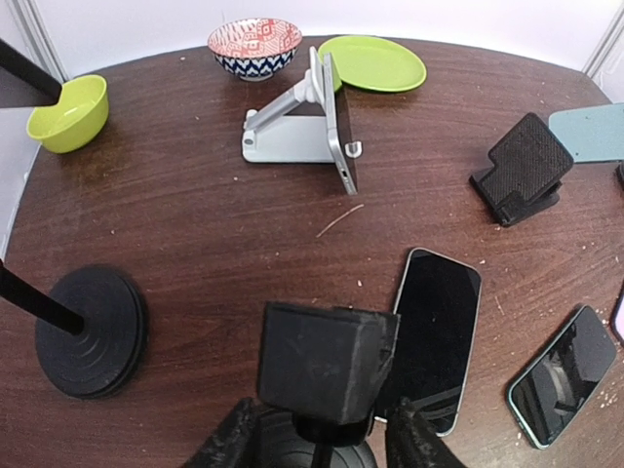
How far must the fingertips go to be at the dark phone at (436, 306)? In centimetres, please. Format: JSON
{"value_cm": 18.2}
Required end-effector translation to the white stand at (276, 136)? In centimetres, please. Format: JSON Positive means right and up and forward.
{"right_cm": -4.9, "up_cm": 5.4, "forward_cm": 27.4}
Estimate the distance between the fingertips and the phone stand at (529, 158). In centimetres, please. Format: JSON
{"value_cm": 29.1}
